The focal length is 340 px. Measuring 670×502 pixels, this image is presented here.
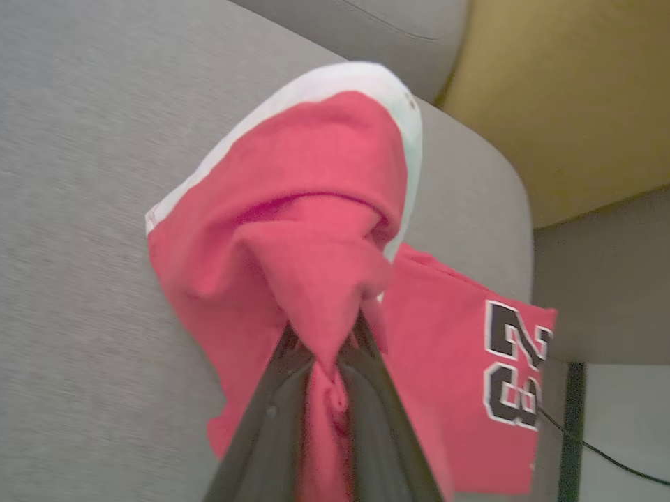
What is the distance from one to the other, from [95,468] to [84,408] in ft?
0.114

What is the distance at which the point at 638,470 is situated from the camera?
28.75 inches

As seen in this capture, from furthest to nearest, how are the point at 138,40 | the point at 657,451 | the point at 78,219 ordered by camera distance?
the point at 657,451, the point at 138,40, the point at 78,219

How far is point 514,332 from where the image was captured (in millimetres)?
309

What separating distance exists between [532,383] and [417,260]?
0.149 metres

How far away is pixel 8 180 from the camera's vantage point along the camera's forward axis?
0.197 meters

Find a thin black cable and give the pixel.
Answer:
(606, 453)

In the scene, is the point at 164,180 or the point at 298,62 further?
the point at 298,62

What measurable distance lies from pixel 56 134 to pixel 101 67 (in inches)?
2.49

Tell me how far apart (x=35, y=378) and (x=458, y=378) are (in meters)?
0.287

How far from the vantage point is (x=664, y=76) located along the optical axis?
0.329 meters

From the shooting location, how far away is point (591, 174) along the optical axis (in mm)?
454

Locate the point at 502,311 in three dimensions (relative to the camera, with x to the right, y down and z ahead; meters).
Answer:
(0.150, 0.055, 0.311)

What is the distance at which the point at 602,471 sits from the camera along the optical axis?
0.798 meters

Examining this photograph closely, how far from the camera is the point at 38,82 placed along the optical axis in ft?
0.730

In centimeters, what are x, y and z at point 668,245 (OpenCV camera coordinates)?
(44.9, -0.8, 46.6)

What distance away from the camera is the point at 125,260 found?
0.686 ft

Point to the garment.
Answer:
(293, 236)

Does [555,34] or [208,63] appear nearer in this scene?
[208,63]
